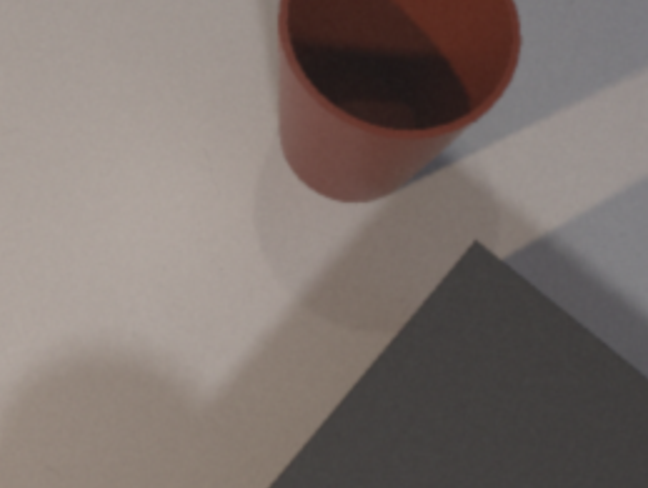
* **distance between the cup near [389, 53] and point [344, 346]:** 11.7 centimetres
* **point [511, 48] depth (from camera):** 45.6 centimetres
* **the cup near [389, 53] camera distance:** 53.0 centimetres
* **depth of point [391, 399]:** 42.4 centimetres
* **real distance point [424, 133] to point [626, 369]:** 10.0 centimetres
* **farther target (point [359, 476], point [366, 173]):** point [366, 173]
